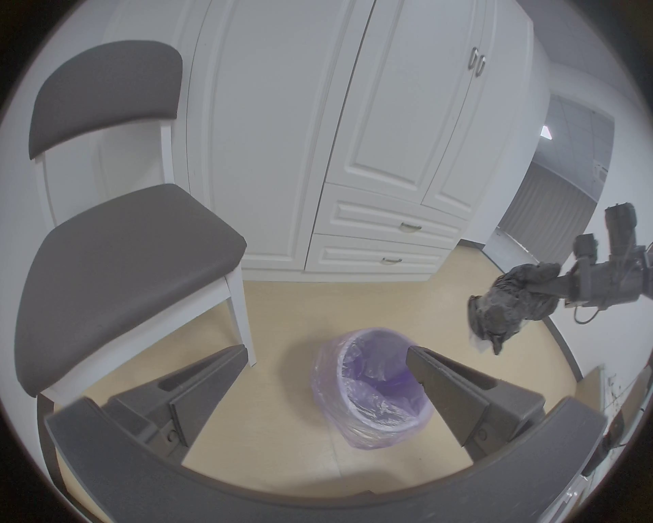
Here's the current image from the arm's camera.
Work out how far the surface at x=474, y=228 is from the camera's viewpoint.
It's roughly 64.2 inches from the lens.
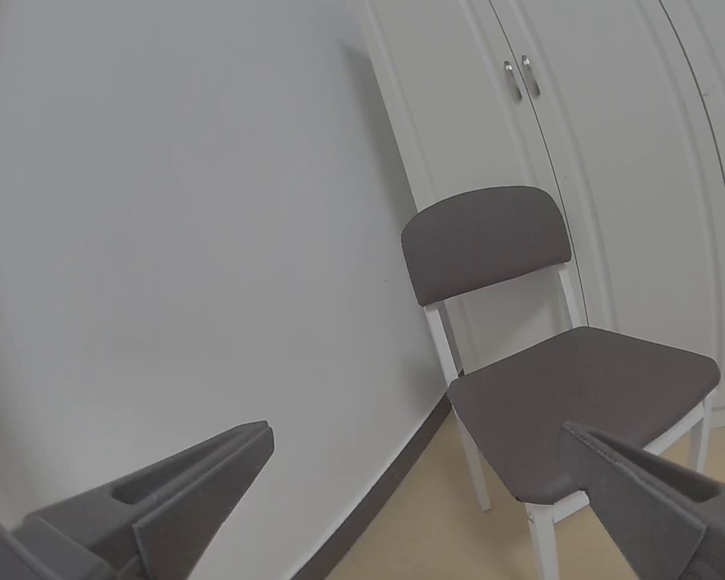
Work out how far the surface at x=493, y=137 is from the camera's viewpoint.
It's roughly 27.4 inches from the lens.
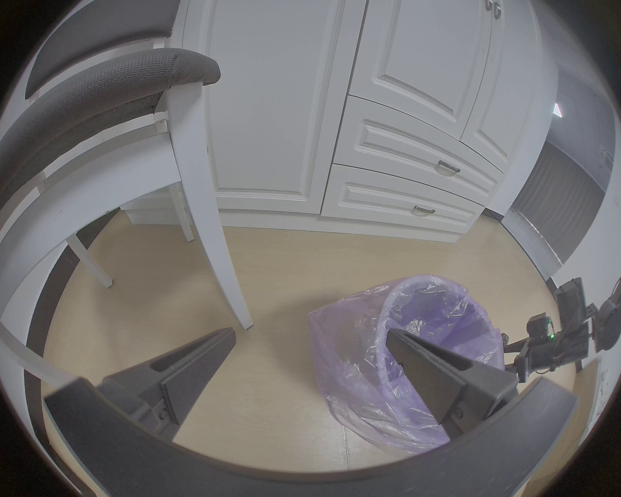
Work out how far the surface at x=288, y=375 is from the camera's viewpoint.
It's roughly 11.6 inches from the lens.
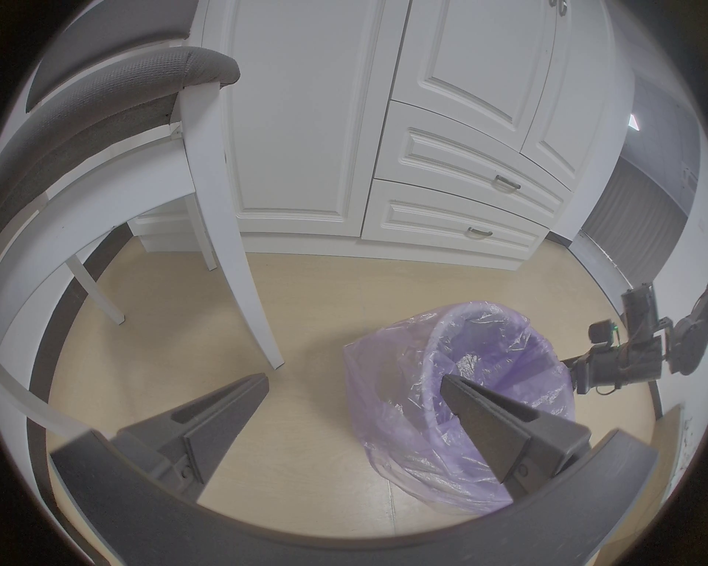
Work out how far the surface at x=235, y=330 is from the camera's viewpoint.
It's roughly 15.1 inches from the lens.
